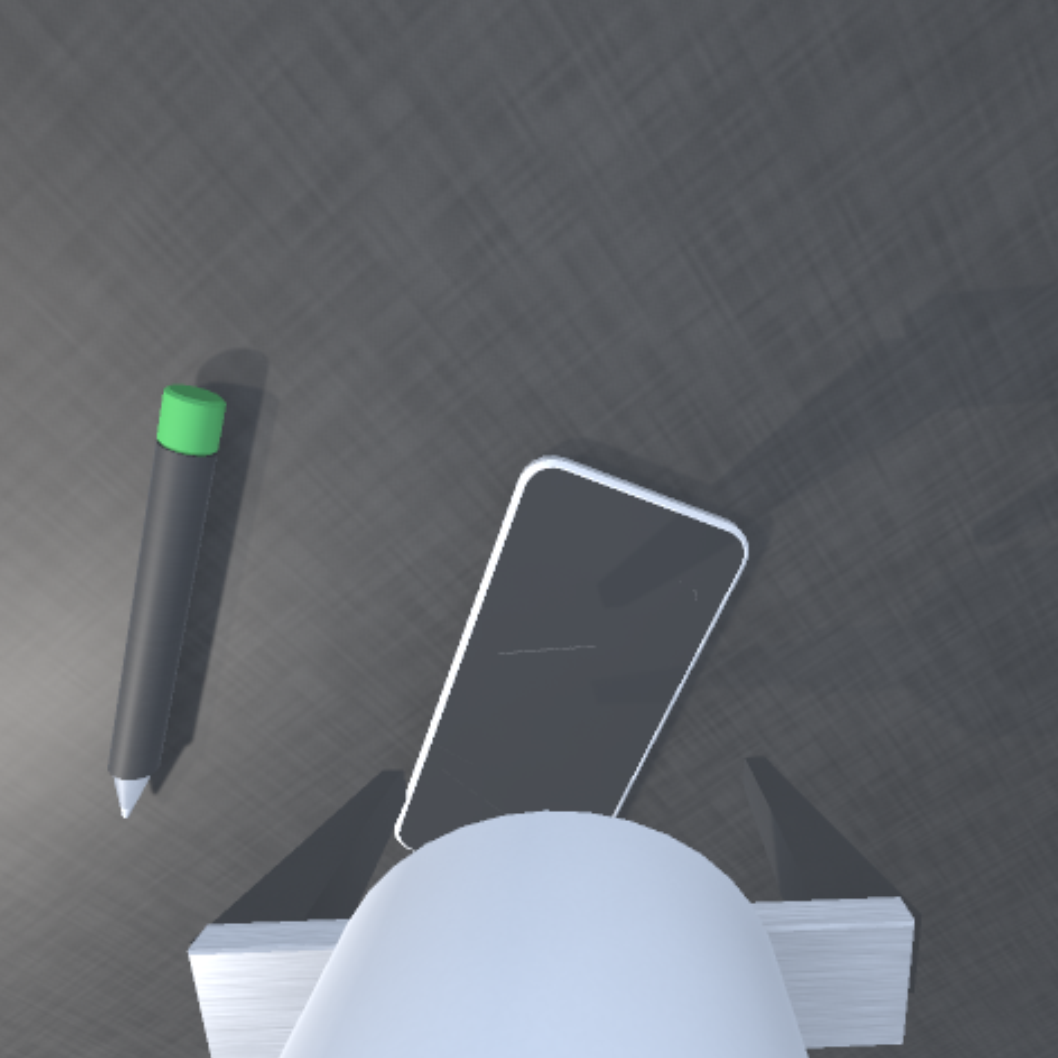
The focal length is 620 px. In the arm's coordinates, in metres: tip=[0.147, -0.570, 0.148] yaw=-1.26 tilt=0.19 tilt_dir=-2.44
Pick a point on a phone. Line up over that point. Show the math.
Phone: at (570, 651)
Spot straight below the gripper: (569, 675)
Gap right in the picture ≈ 0.001 m
Gap up in the picture ≈ 0.009 m
Picture right, in the arm's axes = (cos(yaw), sin(yaw)) = (cos(-1.26), sin(-1.26)) = (0.306, -0.952)
Picture up, in the arm's axes = (-sin(yaw), cos(yaw)) = (0.952, 0.306)
Move = gap right · picture right + gap up · picture up = 0.001 · (0.306, -0.952) + 0.009 · (0.952, 0.306) = (0.009, 0.002) m
Goal = tip + move = (0.147, -0.570) + (0.009, 0.002) = (0.156, -0.568) m
Length of the move = √(0.009² + 0.002²) = 0.009 m
Lined up before the move (within 0.02 m)? 0.009 < 0.02, so yes
